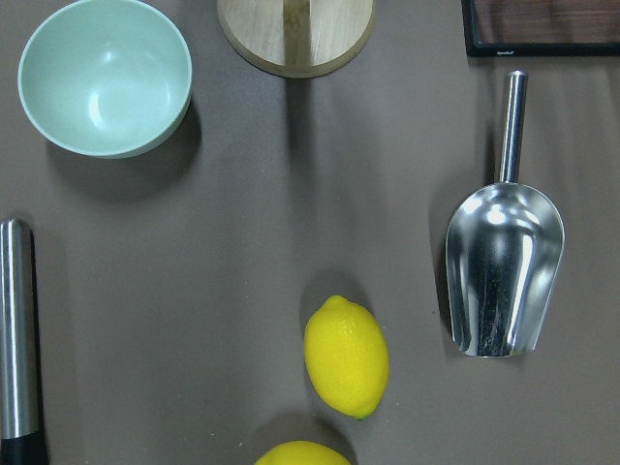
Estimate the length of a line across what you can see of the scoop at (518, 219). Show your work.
True size ~ 8.8 cm
Opposite edges: (461, 204), (564, 232)
Apparent size = sqrt((564 - 461)**2 + (232 - 204)**2) = 107 px
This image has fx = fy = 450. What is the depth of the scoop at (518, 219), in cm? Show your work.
Depth = focal length * true size / apparent size = 450 * 8.8 / 107 = 37.0 cm
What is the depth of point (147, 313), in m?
0.379
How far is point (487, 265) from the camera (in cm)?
37.3
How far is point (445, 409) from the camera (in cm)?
37.9
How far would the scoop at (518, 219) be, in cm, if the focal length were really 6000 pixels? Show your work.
Depth = focal length * true size / apparent size = 6000 * 8.8 / 107 = 493.5 cm
